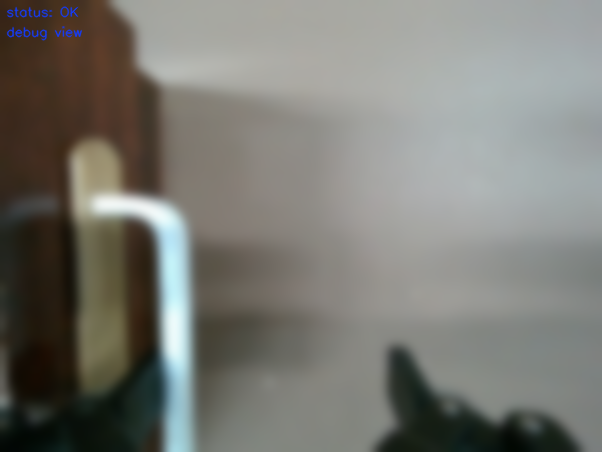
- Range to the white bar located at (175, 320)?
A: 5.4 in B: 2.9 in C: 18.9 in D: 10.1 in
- A
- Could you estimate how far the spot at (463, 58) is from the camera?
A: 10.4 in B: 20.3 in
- A
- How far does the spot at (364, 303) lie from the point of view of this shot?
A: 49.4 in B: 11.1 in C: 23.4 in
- B
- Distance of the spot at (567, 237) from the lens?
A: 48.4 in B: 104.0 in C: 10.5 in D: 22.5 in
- C
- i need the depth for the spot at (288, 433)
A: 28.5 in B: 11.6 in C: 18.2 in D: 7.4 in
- B
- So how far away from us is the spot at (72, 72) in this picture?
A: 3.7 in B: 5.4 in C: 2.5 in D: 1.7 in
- B
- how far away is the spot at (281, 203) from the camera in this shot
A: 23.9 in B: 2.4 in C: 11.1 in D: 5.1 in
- C
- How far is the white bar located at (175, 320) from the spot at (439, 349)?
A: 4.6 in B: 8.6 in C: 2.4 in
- B
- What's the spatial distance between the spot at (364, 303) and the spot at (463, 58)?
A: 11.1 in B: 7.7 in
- B
